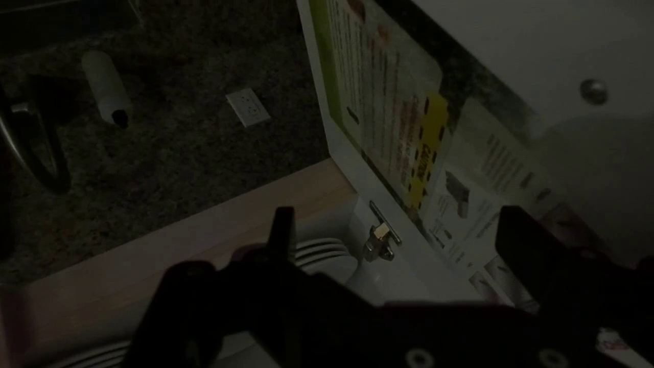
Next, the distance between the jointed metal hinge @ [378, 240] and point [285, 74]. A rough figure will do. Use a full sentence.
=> Measured in 3D, the distance from the jointed metal hinge @ [378, 240] to point [285, 74] is 26 inches.
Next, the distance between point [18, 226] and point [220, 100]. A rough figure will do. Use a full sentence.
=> Measured in 3D, the distance from point [18, 226] to point [220, 100] is 19 inches.
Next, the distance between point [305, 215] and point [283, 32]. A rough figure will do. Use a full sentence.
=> Measured in 3D, the distance from point [305, 215] to point [283, 32] is 30 inches.
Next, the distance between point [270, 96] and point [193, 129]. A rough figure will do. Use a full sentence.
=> Measured in 3D, the distance from point [270, 96] to point [193, 129] is 8 inches.
